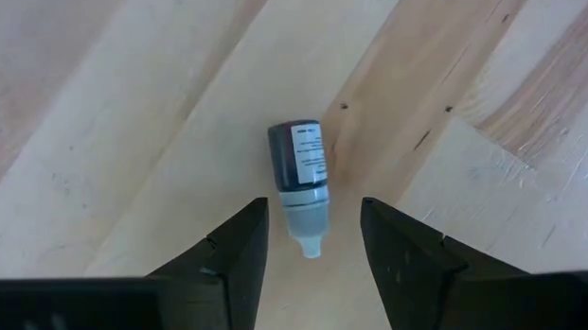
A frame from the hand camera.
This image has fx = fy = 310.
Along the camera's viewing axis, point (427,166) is 122 mm out.
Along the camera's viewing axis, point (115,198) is 119 mm out.
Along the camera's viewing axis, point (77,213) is 118 mm out.
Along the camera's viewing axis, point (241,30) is 121 mm out.
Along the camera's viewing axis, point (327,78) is 122 mm out.
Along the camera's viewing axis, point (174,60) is 120 mm out.
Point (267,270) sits 120 mm from the camera.
